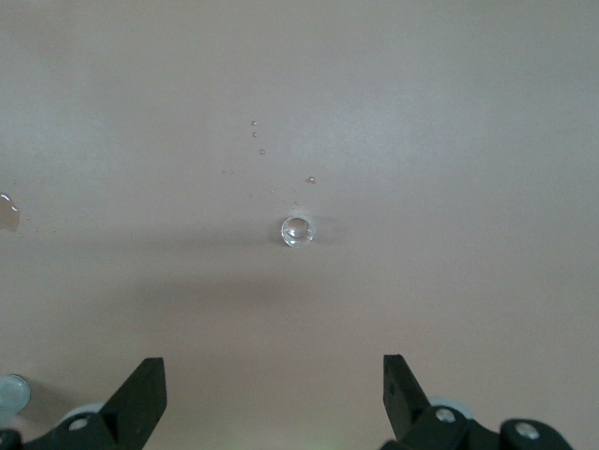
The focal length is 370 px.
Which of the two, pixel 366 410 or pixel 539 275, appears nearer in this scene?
pixel 539 275

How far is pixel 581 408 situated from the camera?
2.207 ft

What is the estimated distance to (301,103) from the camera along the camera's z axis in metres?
0.61

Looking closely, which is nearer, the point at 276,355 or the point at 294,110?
the point at 294,110

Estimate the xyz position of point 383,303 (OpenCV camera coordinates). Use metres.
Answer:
(0.149, 0.139, 0.654)

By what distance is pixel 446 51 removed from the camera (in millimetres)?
596

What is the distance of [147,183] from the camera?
635 mm

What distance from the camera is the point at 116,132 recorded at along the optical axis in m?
0.62

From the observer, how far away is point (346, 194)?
630mm

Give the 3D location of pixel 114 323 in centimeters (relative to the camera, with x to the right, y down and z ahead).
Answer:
(-33.6, 17.9, 66.9)

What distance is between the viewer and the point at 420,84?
23.78 inches

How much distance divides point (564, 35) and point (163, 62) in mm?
648

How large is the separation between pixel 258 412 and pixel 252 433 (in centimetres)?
4.5

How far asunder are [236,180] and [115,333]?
14.06 inches

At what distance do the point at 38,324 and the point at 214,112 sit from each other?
1.644ft

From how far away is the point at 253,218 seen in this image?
2.100 feet

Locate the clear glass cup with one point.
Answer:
(296, 229)

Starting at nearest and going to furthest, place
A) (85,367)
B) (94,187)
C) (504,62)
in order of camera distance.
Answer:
(504,62) < (94,187) < (85,367)
